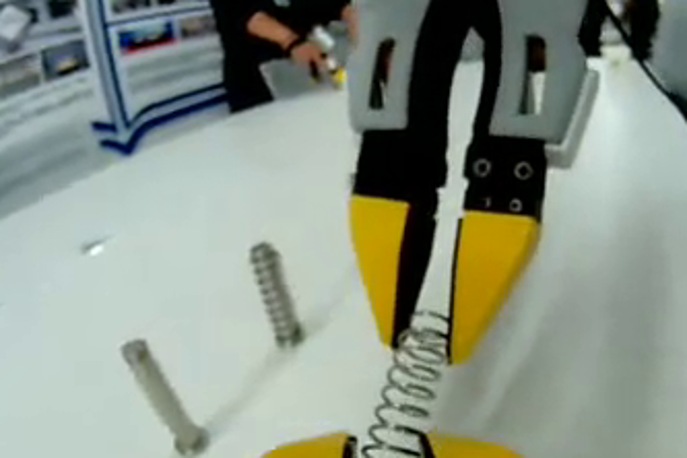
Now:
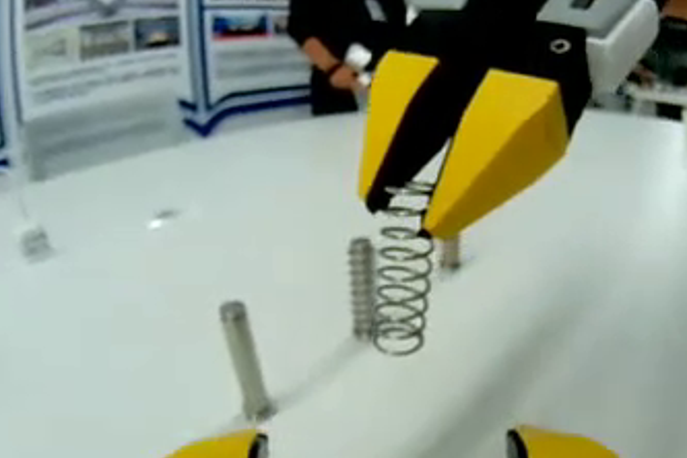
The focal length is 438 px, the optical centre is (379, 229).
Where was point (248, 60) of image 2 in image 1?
[159, 70]
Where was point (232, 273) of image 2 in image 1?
[156, 299]
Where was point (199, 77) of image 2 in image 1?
[113, 96]
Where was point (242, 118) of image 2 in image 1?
[161, 130]
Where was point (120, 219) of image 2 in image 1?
[47, 261]
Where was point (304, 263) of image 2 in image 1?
[223, 273]
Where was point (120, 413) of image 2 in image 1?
out of view
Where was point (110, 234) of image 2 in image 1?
[39, 279]
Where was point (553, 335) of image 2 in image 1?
hidden
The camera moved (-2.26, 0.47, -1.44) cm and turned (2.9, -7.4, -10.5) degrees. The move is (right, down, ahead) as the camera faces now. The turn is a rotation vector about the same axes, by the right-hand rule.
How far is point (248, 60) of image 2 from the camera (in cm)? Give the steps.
Match in image 1: (159, 70)
Lens distortion: too large to triangulate
Depth ≈ 228.2 cm
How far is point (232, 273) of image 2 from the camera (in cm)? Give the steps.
Match in image 1: (156, 299)
Lens distortion: too large to triangulate
Depth ≈ 32.7 cm
